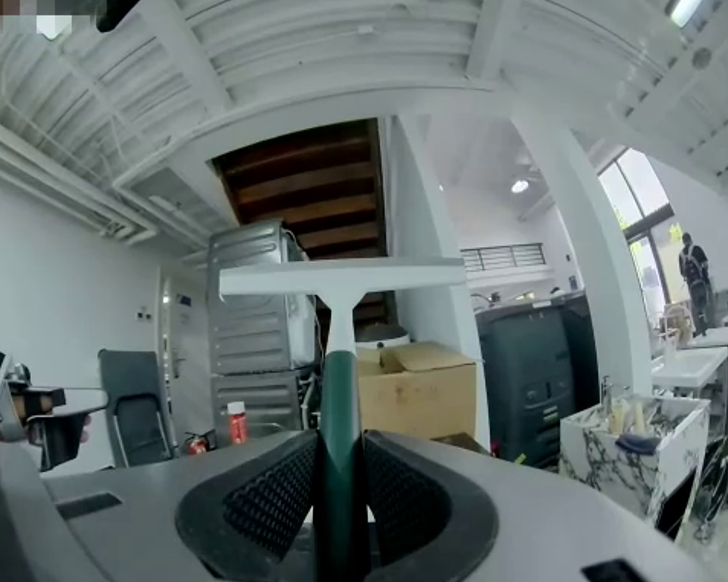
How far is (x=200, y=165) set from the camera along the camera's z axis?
1340 millimetres

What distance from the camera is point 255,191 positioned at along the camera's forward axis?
1.723 m

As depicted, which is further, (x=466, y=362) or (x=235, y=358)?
(x=235, y=358)

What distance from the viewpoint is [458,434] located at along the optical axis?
2.313 feet

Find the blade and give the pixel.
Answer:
(339, 277)

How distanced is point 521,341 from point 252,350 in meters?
1.377

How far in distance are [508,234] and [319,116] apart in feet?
21.747

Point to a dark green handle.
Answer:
(339, 426)

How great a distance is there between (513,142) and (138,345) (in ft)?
24.105

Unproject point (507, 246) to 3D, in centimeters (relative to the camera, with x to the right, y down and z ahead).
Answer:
(407.8, -131.6, 605.4)

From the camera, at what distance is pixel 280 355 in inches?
41.13

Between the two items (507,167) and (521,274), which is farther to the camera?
(521,274)

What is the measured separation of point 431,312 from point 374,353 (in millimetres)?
440

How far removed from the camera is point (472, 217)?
243.61 inches

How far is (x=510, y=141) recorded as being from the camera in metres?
4.343

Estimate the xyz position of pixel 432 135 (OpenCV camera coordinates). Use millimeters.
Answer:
(1423, -3210, 4269)

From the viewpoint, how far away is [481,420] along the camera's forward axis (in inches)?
33.95

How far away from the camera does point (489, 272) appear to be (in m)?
5.991

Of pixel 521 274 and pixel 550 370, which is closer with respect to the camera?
pixel 550 370
